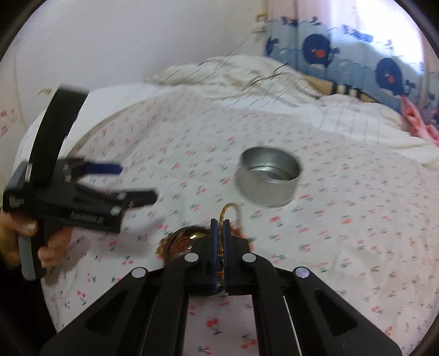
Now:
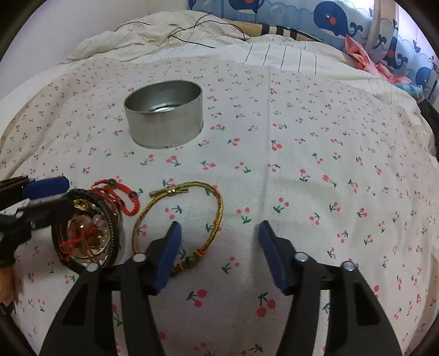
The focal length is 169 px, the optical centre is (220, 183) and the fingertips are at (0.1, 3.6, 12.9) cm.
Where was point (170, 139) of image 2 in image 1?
[272, 201]
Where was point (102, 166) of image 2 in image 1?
[213, 209]
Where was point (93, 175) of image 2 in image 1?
[203, 215]
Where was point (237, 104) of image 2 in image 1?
[319, 177]
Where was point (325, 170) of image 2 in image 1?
[375, 242]
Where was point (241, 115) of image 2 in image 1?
[323, 189]
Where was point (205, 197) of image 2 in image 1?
[300, 252]
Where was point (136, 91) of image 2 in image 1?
[247, 149]
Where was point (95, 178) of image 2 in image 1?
[206, 218]
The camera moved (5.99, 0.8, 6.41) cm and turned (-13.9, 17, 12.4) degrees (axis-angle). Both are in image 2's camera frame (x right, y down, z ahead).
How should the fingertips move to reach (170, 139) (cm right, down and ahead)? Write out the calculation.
Same point in image 1: (272, 201)
Lens distortion: too large to triangulate
Depth ≈ 17.6 cm
Right of the camera ≈ -5.5 cm
Down from the camera ≈ -4.8 cm
Offset = (right, down, depth) − fingertips = (-5.5, -4.8, 17.6) − (0.1, 3.6, 12.9) = (-5.6, -8.4, 4.7) cm
Between the fingers? no
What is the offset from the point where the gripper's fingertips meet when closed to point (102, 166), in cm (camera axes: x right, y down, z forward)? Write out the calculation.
Same point in image 1: (213, 209)
Lens distortion: too large to triangulate
Depth ≈ 16.0 cm
Right of the camera ≈ -13.5 cm
Down from the camera ≈ -1.9 cm
Offset = (right, down, depth) − fingertips = (-13.5, -1.9, 16.0) − (0.1, 3.6, 12.9) = (-13.6, -5.5, 3.1) cm
Between the fingers? no
